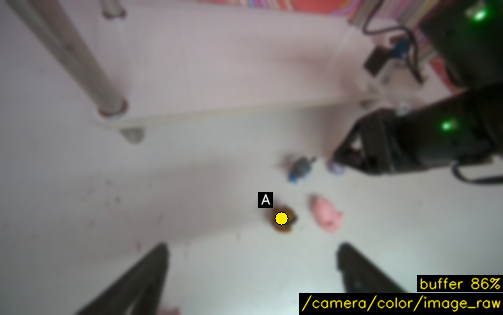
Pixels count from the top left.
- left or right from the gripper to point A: right
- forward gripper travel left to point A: 10.4 centimetres
